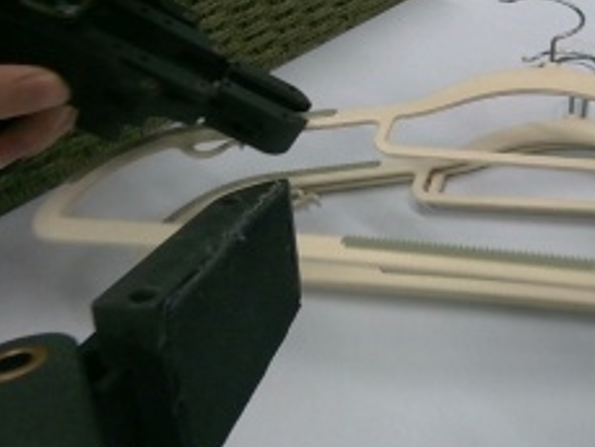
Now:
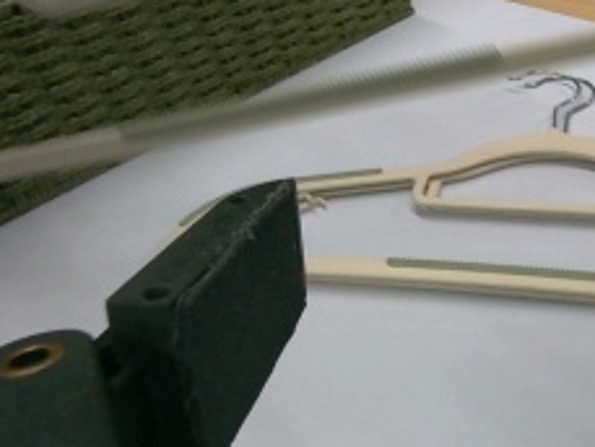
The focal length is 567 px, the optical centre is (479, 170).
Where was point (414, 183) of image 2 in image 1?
[414, 176]
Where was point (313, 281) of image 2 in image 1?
[301, 288]
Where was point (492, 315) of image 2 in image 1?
[497, 328]
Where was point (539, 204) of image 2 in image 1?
[552, 198]
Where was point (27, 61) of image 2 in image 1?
out of view
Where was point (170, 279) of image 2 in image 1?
on the gripper
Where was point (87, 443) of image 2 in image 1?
on the gripper
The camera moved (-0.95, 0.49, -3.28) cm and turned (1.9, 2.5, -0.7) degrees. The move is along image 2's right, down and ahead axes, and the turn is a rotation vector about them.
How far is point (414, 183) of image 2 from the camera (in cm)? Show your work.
Match in image 1: (414, 176)
Lens distortion: small
With the camera's turn undone = (414, 176) rotated by (-1.9, -2.5, 0.7) degrees = (389, 194)
Parallax in x = 389 − 414 = -25 px
Pixels from centre = 389 − 479 = -90 px
Depth = (focal length × move right − pixels from centre × move ahead) ÷ parallax = (567 × (-0.95) − (-90) × (-3.28)) ÷ (-25) = (-538.65 − 295.2) ÷ (-25) = -833.85 ÷ (-25) = 33.4 cm
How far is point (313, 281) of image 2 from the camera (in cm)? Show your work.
Match in image 1: (301, 288)
Lens distortion: small
With the camera's turn undone = (301, 288) rotated by (-1.9, -2.5, 0.7) degrees = (270, 307)
Parallax in x = 270 − 313 = -43 px
Pixels from centre = 270 − 479 = -209 px
Depth = (focal length × move right − pixels from centre × move ahead) ÷ parallax = (567 × (-0.95) − (-209) × (-3.28)) ÷ (-43) = (-538.65 − 685.52) ÷ (-43) = -1224.17 ÷ (-43) = 28.5 cm
